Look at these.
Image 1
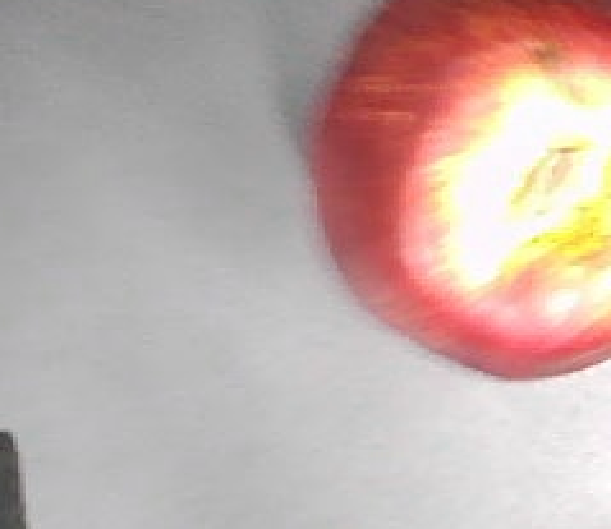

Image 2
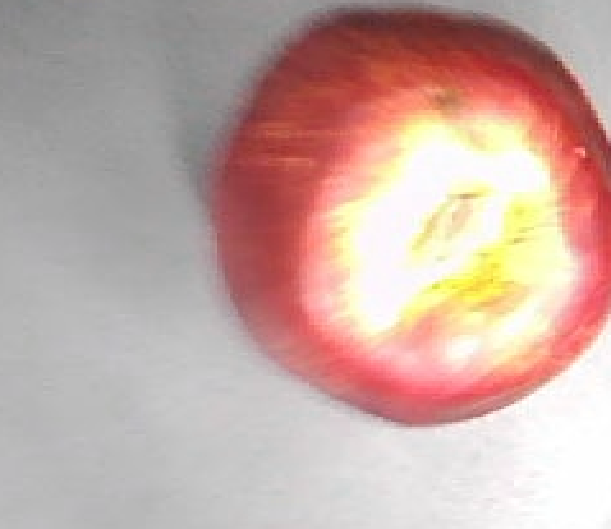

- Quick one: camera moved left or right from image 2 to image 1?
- Left
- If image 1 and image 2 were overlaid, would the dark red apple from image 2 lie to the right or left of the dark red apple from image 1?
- Left
